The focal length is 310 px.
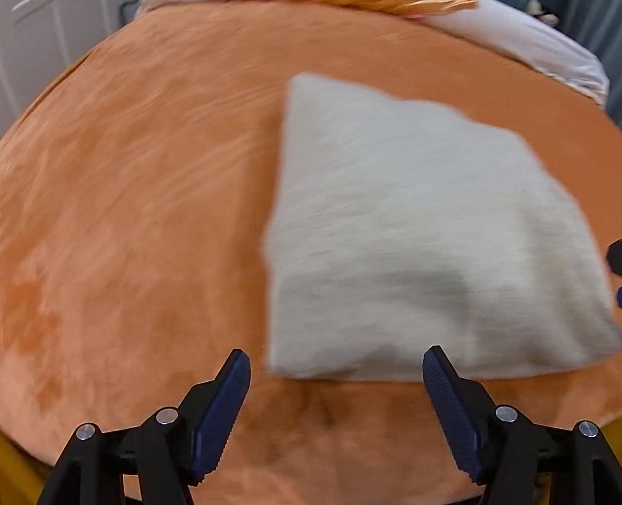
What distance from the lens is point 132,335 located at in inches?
6.73

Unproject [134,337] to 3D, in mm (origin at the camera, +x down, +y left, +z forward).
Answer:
(53, 117, 170)

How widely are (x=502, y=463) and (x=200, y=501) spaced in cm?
16.4

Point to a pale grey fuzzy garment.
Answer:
[415,251]

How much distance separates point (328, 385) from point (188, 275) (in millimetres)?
117

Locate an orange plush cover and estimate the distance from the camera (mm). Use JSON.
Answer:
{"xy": [114, 221], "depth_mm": 218}

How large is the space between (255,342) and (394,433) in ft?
0.332

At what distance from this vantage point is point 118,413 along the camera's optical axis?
0.144m

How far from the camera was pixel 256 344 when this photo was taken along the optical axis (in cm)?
17.7

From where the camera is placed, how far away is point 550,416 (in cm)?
15.8

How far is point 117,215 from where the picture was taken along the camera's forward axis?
222mm

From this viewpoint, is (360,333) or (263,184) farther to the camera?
(263,184)

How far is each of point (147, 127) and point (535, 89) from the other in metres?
0.795

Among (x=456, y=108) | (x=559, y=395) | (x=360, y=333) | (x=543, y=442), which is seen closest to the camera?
(x=543, y=442)

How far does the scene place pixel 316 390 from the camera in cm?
16.5

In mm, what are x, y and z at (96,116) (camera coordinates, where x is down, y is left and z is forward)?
(-188, 292, 307)

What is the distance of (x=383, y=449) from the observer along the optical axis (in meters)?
0.148

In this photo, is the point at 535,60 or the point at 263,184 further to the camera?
the point at 535,60

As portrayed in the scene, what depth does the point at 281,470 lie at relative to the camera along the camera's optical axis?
139mm
